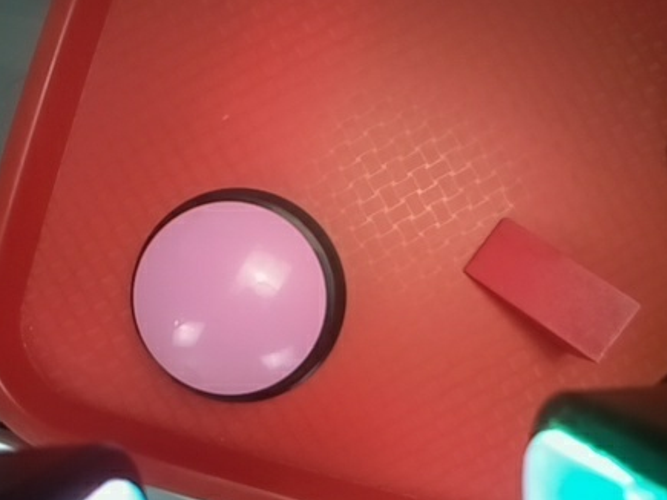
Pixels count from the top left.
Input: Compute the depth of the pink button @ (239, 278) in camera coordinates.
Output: 18.1 cm
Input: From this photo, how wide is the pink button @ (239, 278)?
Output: 7.7 cm
